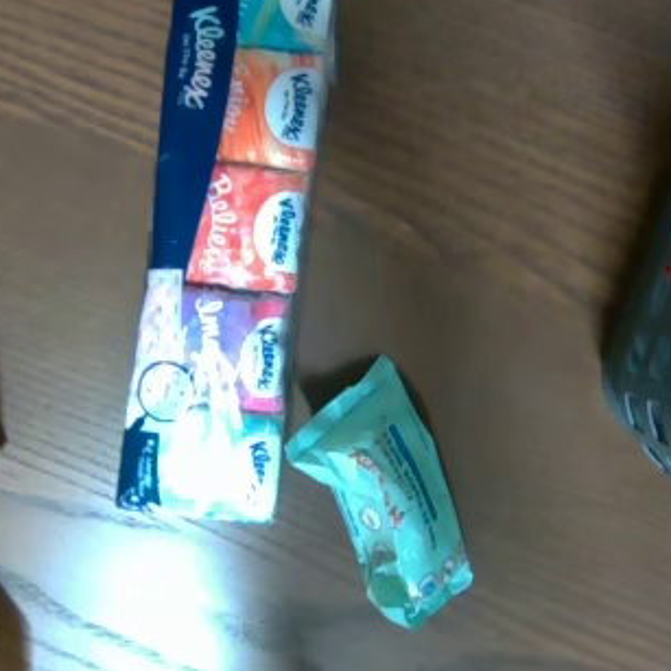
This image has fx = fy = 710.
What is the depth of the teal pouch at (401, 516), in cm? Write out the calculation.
Actual size ≈ 11.4 cm
Edges: (334, 400), (448, 597)
Apparent size = √((448 − 334)² + (597 − 400)²) = 228 px
Depth = focal length × actual size / apparent size = 710 × 11.4 / 228 = 35.5 cm
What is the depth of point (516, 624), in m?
0.385
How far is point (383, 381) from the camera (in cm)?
36.6
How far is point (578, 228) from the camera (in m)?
0.380
